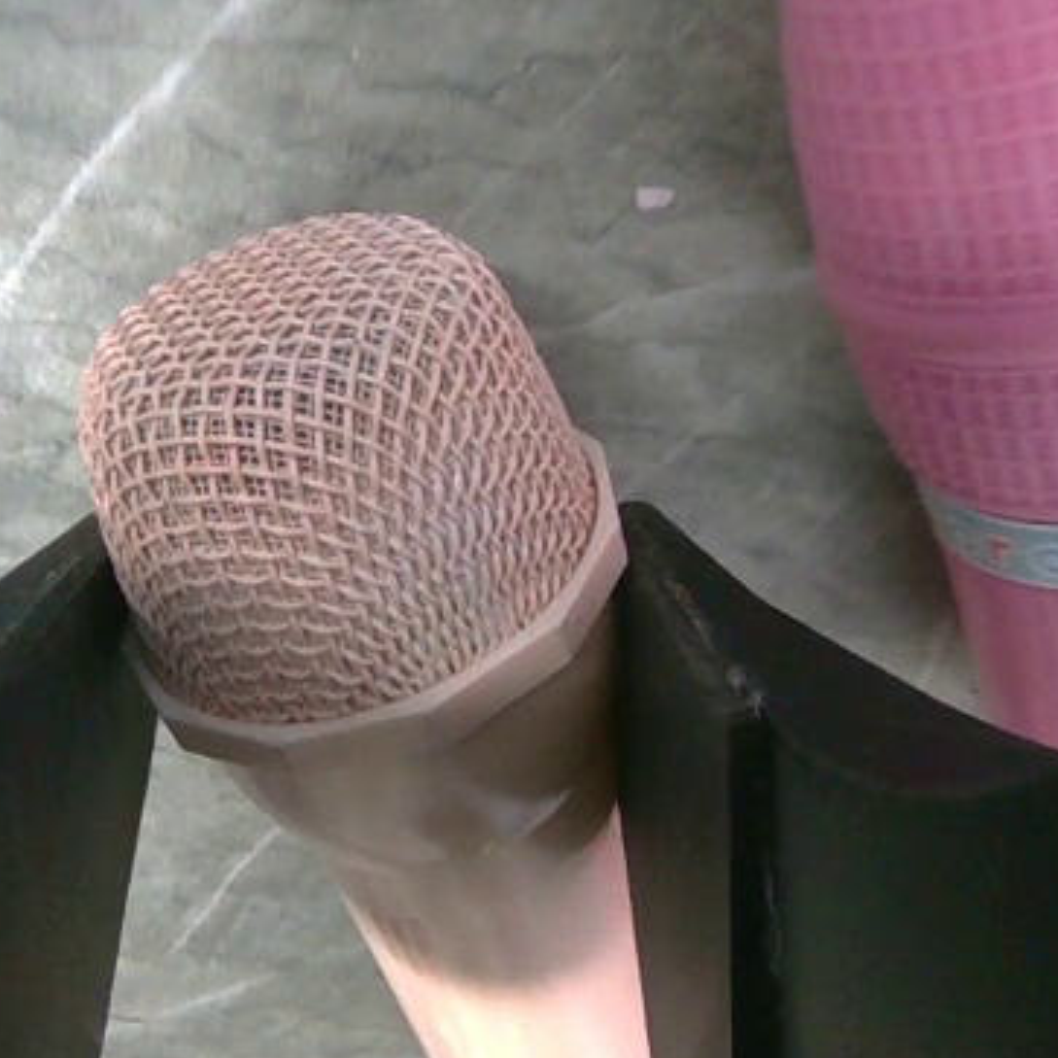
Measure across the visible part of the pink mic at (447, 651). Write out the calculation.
True span ≈ 4.2 cm
Edge pixels: (167, 724), (604, 611)
Span in the image = √((604 - 167)² + (724 - 611)²) = 451 px
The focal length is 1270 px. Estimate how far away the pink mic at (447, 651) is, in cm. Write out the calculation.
Depth = focal length · true span / span in the image = 1270 · 4.2 / 451 = 11.8 cm
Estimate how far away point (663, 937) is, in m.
0.110
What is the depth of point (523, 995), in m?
0.138
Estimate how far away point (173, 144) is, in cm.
14.4
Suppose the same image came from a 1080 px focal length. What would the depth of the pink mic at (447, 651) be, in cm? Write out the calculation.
Depth = focal length · true span / span in the image = 1080 · 4.2 / 451 = 10.1 cm
